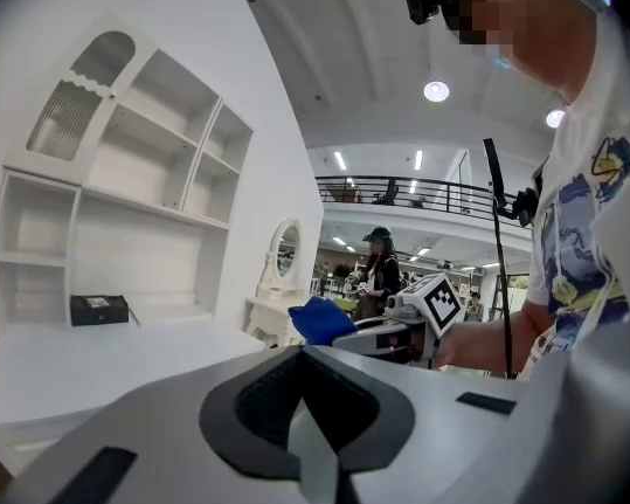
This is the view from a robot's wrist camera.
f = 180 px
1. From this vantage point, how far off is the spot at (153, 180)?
Somewhere near 66.3 centimetres.
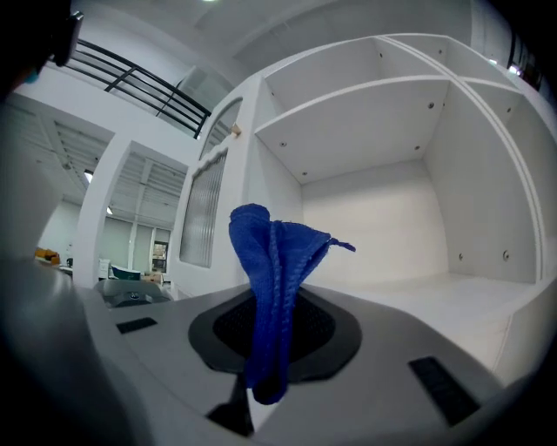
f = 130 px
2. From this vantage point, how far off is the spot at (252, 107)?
Somewhere near 25.1 centimetres.
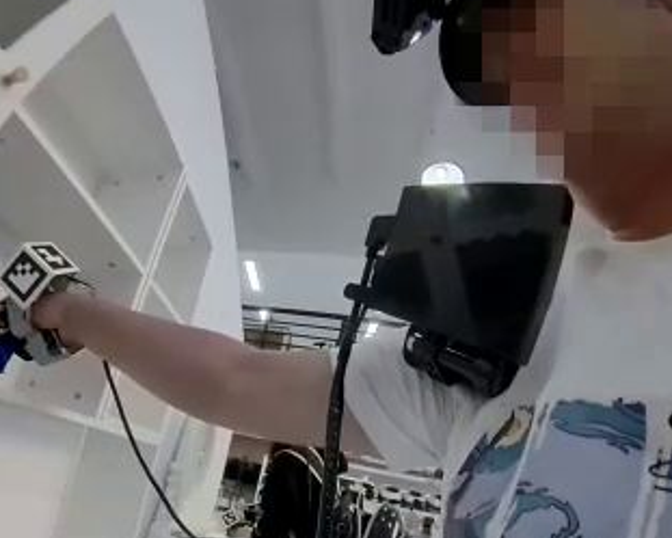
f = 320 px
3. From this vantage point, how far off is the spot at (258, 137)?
Somewhere near 553.1 centimetres.
